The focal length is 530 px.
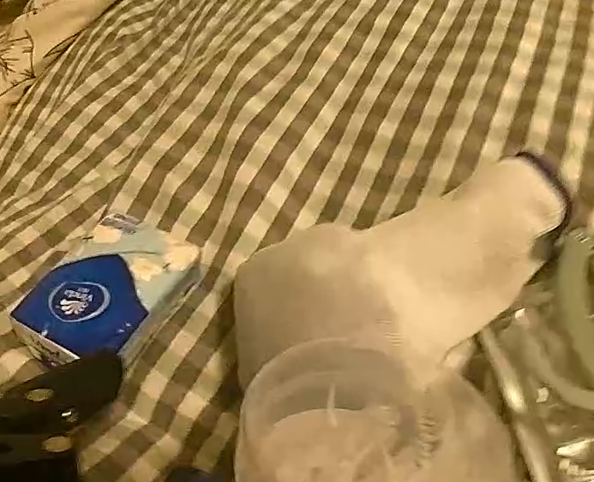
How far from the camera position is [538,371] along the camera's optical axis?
0.528ft

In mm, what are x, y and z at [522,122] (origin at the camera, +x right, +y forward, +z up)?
(103, 229, 59)

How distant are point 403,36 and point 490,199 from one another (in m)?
0.177

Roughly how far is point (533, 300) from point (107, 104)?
28.5 centimetres

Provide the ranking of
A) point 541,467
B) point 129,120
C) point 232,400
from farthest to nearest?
point 129,120 > point 232,400 > point 541,467

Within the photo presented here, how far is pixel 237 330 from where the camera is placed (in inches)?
7.47

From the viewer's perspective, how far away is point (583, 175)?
8.10 inches

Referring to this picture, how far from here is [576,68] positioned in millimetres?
240

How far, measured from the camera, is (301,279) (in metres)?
0.167

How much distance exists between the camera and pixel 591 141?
21.4 centimetres

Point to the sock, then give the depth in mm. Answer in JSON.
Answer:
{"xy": [394, 277], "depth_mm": 153}

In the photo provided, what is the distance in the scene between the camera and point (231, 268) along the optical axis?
8.89 inches

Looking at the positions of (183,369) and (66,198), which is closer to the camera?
(183,369)

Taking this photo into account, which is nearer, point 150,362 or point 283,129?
point 150,362

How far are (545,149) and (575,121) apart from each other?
0.082 ft

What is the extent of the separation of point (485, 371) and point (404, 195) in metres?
0.089

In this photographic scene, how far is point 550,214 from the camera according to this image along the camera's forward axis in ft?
0.495

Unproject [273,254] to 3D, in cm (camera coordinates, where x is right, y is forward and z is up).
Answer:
(-0.8, 18.4, -0.5)
